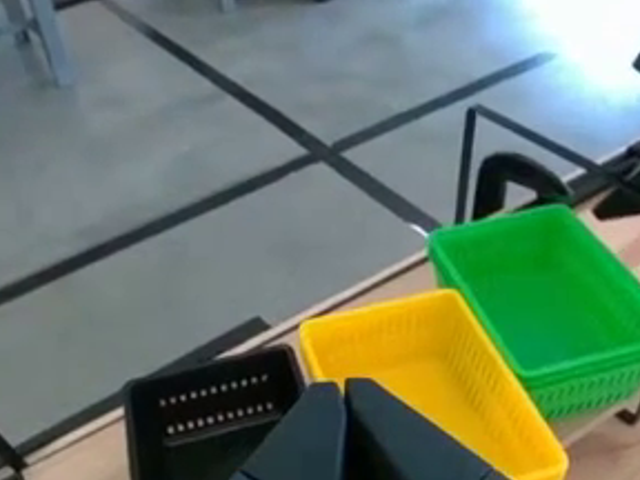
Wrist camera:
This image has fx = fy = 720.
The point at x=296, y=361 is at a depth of 50 centimetres.
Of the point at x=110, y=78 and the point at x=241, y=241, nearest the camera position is the point at x=241, y=241.
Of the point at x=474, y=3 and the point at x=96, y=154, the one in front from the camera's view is the point at x=96, y=154.
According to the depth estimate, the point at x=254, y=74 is 299 centimetres from the camera.
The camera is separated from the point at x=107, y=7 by 368 centimetres.
